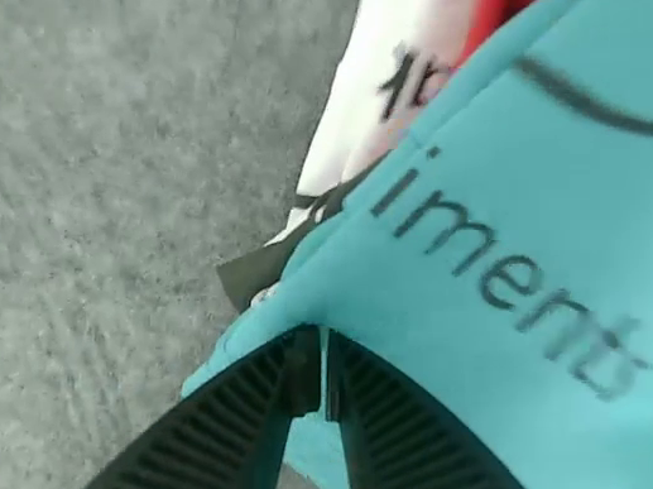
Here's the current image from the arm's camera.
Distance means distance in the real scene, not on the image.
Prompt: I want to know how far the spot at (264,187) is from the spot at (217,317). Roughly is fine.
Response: approximately 5 centimeters

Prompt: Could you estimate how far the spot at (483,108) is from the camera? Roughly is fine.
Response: approximately 12 centimeters

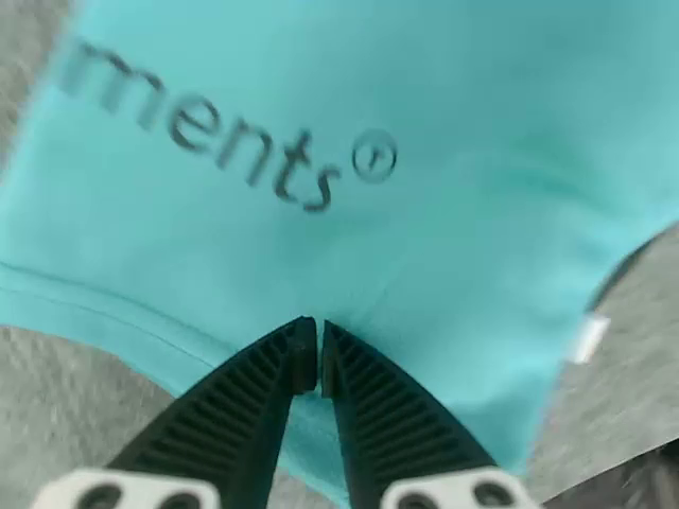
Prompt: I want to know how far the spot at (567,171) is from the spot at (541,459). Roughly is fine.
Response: approximately 16 centimeters

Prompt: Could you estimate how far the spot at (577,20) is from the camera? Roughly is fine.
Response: approximately 14 centimeters

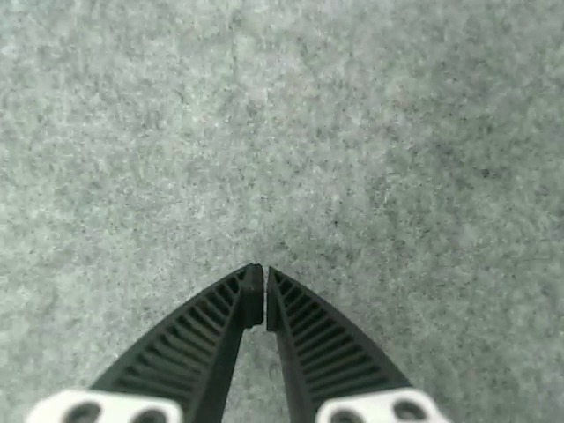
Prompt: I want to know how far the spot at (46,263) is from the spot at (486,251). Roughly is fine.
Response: approximately 16 centimeters

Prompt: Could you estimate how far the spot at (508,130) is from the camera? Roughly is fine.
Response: approximately 14 centimeters

